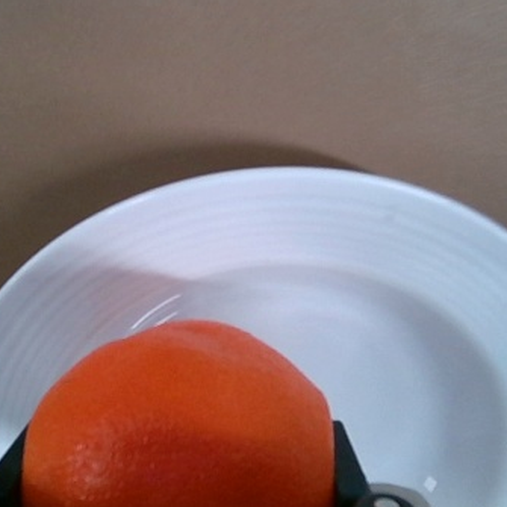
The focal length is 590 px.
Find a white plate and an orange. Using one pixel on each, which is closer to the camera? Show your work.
White plate: at (459, 363), depth ≈ 19.5 cm
Orange: at (177, 479), depth ≈ 11.4 cm
Comparison: 11.4 < 19.5
Answer: orange
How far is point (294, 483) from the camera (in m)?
0.118
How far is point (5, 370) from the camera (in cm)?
18.2
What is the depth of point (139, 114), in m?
0.179
